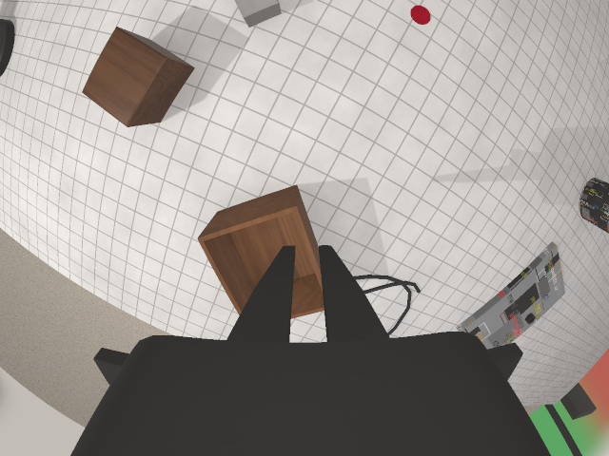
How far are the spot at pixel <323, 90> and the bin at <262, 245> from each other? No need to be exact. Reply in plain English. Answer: Around 158 millimeters, point to point.
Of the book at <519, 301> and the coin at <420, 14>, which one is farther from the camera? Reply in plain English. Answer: The farther one is the book.
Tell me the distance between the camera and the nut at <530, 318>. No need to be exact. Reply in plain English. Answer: Estimated at 320 millimeters.
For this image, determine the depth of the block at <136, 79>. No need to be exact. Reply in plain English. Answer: I'd estimate 157 millimeters.
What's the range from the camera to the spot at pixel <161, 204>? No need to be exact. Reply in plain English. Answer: Approximately 259 millimeters.
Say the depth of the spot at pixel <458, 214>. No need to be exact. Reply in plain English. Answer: Somewhere near 269 millimeters.
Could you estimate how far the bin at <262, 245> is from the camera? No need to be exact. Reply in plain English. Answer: That's 276 millimeters.
